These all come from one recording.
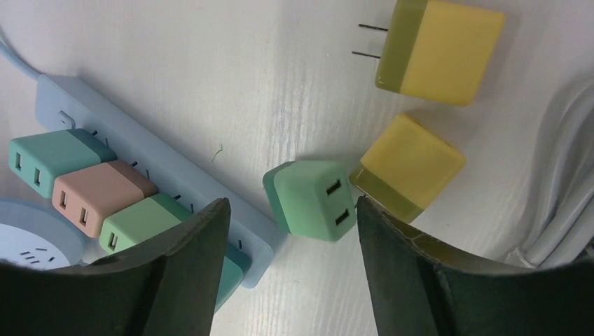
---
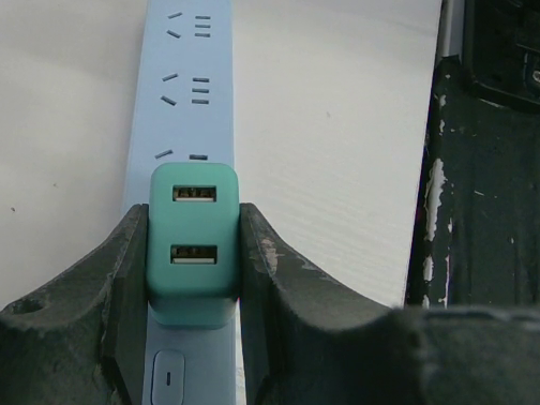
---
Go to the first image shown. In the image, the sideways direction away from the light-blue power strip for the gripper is right.
